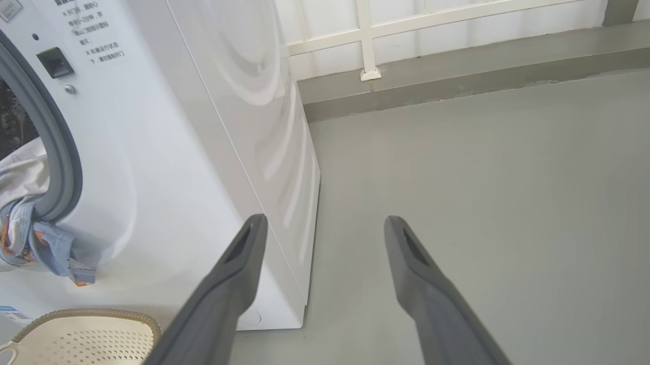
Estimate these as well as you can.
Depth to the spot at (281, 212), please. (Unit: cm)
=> 41.8 cm
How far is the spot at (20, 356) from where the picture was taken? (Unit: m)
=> 0.406 m
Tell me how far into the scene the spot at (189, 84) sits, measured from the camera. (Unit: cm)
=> 23.4 cm
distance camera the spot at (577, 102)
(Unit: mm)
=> 740 mm
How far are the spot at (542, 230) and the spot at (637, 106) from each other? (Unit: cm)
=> 49.3 cm
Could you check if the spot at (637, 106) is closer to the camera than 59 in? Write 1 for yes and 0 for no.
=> 1
